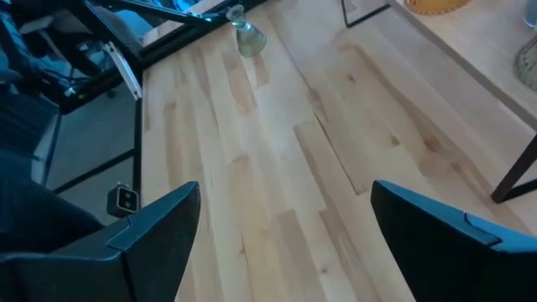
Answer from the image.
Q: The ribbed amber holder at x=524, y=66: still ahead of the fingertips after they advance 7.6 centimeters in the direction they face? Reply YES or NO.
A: YES
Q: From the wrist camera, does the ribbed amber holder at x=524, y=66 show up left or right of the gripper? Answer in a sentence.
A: To bring the tool in line with the ribbed amber holder at x=524, y=66, nudge it right.
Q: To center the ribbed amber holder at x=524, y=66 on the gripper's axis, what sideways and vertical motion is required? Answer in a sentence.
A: The in-plane displacement from the gripper axis to the ribbed amber holder at x=524, y=66 amounts to 20.0 centimeters right and 4.3 centimeters up.
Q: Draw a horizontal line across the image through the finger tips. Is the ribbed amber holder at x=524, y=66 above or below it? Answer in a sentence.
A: The ribbed amber holder at x=524, y=66 appears above the finger tips in the image.
